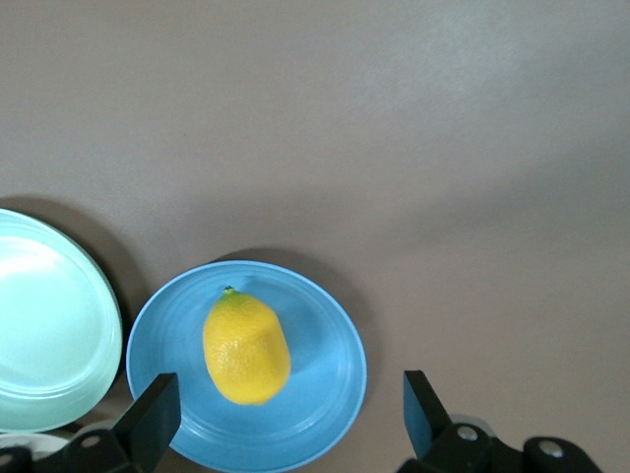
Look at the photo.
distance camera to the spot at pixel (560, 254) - 311 millimeters
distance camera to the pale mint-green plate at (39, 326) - 323 millimeters
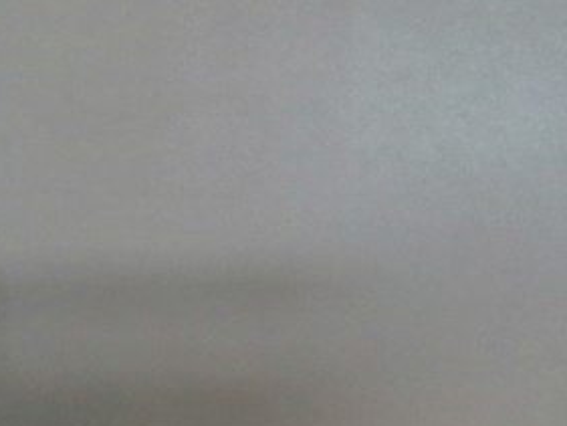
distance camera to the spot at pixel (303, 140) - 590 millimeters
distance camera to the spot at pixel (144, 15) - 597 millimeters
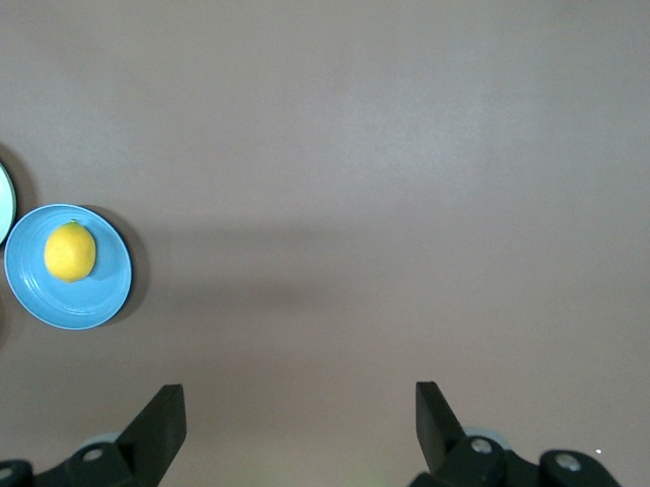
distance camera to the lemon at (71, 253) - 561 millimeters
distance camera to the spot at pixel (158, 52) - 564 millimeters
